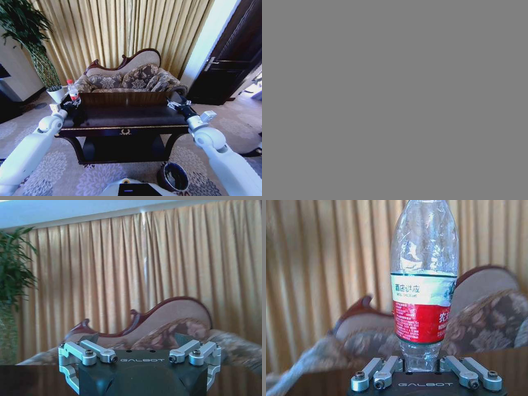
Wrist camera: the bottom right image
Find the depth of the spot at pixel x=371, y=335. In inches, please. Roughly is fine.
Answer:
It's about 54 in away.
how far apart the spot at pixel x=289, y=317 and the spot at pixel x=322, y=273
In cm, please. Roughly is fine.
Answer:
Close to 56 cm.
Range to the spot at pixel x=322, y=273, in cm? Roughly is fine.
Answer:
Roughly 211 cm from the viewpoint.
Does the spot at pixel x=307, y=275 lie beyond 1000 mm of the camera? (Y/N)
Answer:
Y
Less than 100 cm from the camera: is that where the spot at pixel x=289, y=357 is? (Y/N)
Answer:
N
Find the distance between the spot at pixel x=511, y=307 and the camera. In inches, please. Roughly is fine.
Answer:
56 in, roughly.
